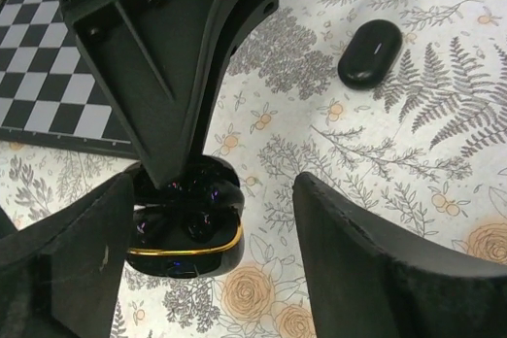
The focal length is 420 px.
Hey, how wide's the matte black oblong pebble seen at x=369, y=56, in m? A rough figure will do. That'd be about 0.04 meters.
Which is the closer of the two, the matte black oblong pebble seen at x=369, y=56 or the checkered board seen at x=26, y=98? It looks like the matte black oblong pebble is nearer.
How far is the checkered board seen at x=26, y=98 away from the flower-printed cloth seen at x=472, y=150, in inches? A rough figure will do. approx 17 inches
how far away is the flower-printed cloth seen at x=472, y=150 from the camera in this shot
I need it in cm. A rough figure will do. Close to 30 centimeters.
